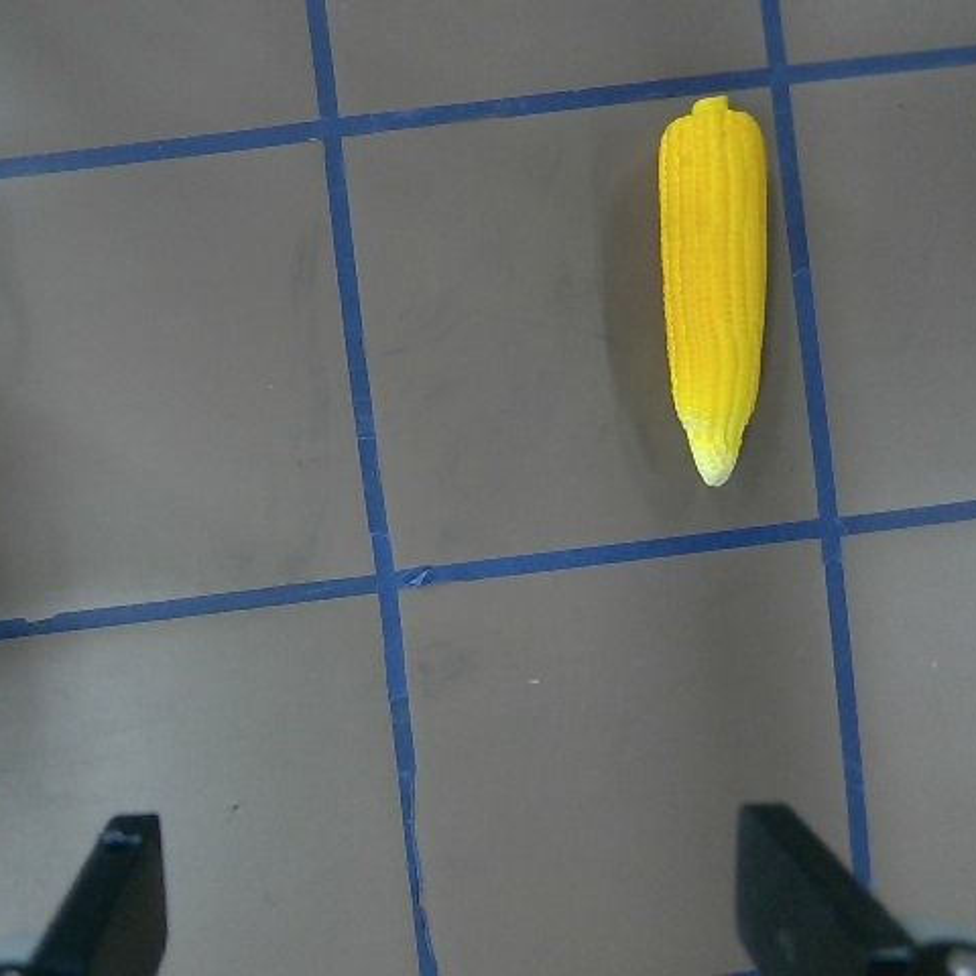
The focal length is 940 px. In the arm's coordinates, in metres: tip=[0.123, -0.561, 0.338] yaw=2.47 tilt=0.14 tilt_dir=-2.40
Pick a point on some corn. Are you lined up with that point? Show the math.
Corn: pixel (710, 151)
Where the gripper would land: (391, 622)
Gap right in the picture: about 0.156 m
Gap up in the picture: about 0.225 m
Picture right, in the arm's axes = (cos(yaw), sin(yaw)) = (cos(2.47), sin(2.47)) = (-0.783, 0.622)
Picture up, in the arm's axes = (-sin(yaw), cos(yaw)) = (-0.622, -0.783)
Move = gap right * picture right + gap up * picture up = 0.156 * (-0.783, 0.622) + 0.225 * (-0.622, -0.783) = (-0.262, -0.079) m
Target = tip + move = (0.123, -0.561) + (-0.262, -0.079) = (-0.139, -0.640) m
Length of the move = sqrt((-0.262)^2 + (-0.079)^2) = 0.274 m
Lined up (within 0.02 m)? 0.274 >= 0.02, so no
